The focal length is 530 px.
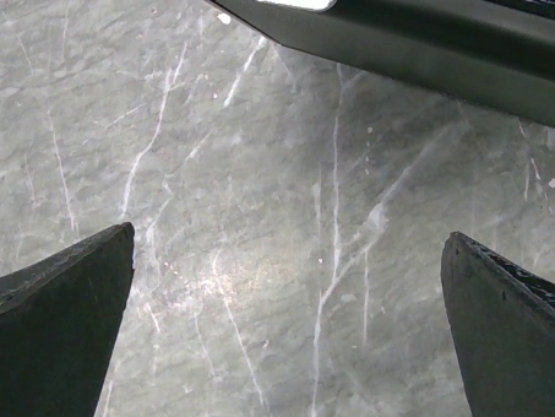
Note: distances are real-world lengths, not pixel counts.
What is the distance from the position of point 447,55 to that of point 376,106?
0.20m

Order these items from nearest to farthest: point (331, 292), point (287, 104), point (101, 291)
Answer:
point (101, 291) → point (331, 292) → point (287, 104)

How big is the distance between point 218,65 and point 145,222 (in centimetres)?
12.2

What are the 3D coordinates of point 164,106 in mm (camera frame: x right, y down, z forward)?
(-79, -73, 376)

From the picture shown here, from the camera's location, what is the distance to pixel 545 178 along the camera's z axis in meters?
0.34

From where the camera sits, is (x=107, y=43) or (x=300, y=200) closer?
(x=300, y=200)

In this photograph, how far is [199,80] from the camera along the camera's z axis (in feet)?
1.24

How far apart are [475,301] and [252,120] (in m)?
0.27

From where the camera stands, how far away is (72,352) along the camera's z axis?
0.381ft

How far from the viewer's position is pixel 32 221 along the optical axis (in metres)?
0.37

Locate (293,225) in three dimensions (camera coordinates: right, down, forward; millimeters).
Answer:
(11, 11, 353)

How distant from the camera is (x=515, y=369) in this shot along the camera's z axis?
9.6cm

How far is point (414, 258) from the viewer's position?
343mm

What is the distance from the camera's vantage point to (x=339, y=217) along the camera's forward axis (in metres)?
0.35

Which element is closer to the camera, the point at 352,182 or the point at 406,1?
the point at 406,1

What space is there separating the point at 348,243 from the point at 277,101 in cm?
11.1

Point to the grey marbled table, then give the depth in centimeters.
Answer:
(34, 102), 38.5 centimeters

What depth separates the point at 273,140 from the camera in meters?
0.36
